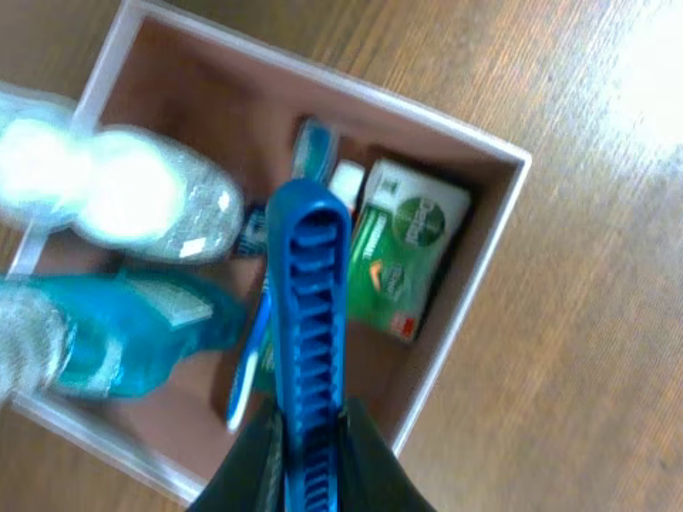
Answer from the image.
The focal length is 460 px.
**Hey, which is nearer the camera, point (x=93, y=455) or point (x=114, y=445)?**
point (x=114, y=445)

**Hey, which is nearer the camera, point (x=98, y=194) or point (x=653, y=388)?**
point (x=98, y=194)

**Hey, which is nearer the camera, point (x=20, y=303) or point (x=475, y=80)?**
point (x=20, y=303)

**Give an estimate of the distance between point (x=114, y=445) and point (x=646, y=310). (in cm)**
My estimate is 28.9 cm.

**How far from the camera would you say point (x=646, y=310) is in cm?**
I'd estimate 27.1 cm.

